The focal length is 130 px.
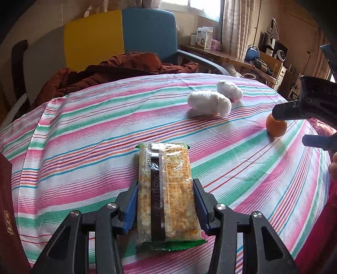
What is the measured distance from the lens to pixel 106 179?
0.396ft

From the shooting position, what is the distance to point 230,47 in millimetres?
948

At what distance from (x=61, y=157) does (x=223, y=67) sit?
1.156m

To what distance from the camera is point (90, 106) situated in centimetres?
20.6

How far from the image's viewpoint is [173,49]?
0.717 m

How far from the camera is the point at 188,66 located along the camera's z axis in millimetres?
490

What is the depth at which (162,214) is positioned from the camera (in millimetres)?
87

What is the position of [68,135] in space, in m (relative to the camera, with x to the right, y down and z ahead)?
(-0.147, -0.018, 0.156)

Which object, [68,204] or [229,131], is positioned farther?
[229,131]

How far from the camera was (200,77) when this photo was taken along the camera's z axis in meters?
0.335

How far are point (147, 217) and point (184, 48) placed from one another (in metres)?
1.256

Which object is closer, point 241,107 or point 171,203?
point 171,203

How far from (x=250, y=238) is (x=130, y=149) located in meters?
0.144

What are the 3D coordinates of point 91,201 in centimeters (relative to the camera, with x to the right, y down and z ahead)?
(-7.2, 5.2, 10.3)

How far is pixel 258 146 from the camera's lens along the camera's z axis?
0.561 feet

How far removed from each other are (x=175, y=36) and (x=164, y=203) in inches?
38.99

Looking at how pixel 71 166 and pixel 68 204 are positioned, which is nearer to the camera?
pixel 68 204
